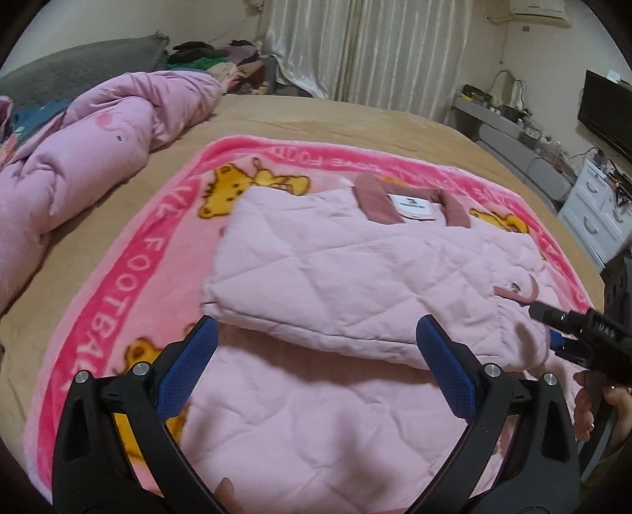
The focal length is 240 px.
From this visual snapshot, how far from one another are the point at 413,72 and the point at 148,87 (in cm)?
254.0

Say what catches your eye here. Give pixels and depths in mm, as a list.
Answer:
- pink bear blanket [130,276]: 279 mm

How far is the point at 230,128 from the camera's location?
768mm

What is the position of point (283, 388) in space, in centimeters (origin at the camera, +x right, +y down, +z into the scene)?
(-2.7, 11.5, 18.1)

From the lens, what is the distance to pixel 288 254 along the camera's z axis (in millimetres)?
201

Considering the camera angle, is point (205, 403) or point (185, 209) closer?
point (205, 403)

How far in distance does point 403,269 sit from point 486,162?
1.05 meters

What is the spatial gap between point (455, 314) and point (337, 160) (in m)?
0.48

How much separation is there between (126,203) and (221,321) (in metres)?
0.44

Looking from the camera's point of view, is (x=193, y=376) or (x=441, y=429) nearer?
(x=193, y=376)

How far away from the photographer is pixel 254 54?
1.67 meters

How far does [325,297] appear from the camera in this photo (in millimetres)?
181

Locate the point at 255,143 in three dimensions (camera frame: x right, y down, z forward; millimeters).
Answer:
(-160, -288, 591)

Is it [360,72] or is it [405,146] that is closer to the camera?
[405,146]

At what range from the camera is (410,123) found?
112.0 centimetres

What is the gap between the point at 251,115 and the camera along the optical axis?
3.008 feet

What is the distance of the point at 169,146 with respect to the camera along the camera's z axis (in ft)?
2.08

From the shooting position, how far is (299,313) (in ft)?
0.57
